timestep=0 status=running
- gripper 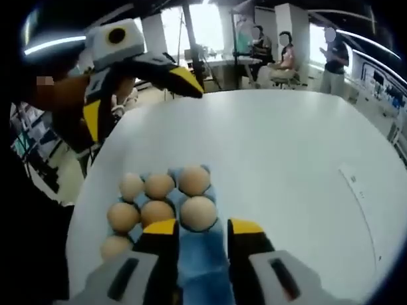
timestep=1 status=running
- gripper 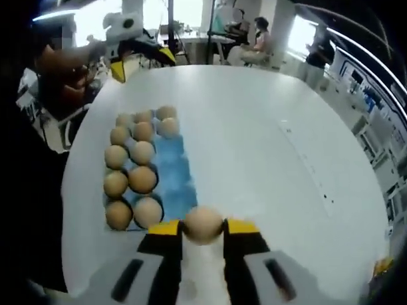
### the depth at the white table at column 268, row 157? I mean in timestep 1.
26.6 cm

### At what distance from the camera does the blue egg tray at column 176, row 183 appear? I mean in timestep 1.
19.5 cm

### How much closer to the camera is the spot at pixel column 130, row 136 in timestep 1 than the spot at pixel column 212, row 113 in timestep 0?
14.5 cm

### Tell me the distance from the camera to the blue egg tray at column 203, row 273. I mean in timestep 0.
9.3 cm

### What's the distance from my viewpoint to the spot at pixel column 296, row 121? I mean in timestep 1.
36.5 cm

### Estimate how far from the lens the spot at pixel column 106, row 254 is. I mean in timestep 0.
9.0 cm

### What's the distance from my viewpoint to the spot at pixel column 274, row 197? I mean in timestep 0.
17.2 cm

